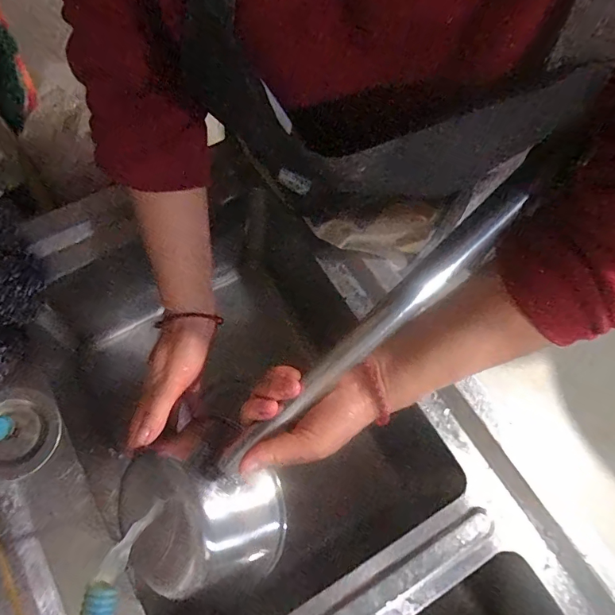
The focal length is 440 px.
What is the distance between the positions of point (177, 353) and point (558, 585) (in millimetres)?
394

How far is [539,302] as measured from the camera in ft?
1.025

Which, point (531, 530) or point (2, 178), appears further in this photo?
point (2, 178)

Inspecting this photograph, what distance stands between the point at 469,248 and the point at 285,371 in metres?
0.161

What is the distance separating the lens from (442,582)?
1.276 ft

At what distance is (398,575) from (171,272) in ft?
1.093

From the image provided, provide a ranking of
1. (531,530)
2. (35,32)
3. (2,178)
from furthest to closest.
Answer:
(35,32) → (2,178) → (531,530)

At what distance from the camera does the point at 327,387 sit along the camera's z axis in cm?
34.0

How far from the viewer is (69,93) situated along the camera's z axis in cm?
84.8

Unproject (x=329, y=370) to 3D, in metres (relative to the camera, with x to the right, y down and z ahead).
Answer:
(0.016, 0.050, 0.341)

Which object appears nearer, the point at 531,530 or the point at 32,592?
the point at 32,592

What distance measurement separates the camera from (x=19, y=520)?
1.193ft

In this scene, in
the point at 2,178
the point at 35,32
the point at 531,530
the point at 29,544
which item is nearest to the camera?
the point at 29,544

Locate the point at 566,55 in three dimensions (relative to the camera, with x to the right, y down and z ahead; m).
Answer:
(0.107, -0.104, 0.204)

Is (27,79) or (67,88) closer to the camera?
(27,79)

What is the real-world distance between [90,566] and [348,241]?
1.353 feet

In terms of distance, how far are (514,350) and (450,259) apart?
0.079m

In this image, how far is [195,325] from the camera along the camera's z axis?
372 mm

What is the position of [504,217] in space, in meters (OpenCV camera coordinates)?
(0.136, -0.061, 0.330)

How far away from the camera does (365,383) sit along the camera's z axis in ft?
1.137

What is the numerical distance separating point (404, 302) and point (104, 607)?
0.268 m

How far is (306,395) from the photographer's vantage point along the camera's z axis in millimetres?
340

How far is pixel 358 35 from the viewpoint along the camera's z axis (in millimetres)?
230
